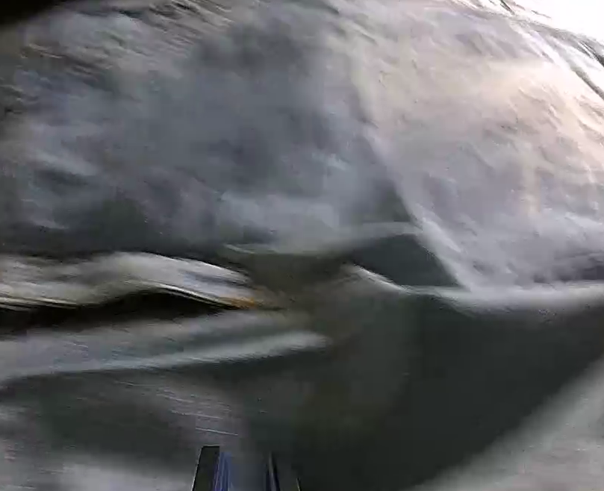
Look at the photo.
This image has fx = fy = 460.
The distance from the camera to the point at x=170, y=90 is 20.3 centimetres.
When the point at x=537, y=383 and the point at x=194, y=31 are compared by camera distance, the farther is the point at x=194, y=31.
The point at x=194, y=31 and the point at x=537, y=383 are 23.6 centimetres apart.
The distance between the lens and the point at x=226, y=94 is 20.6 centimetres.
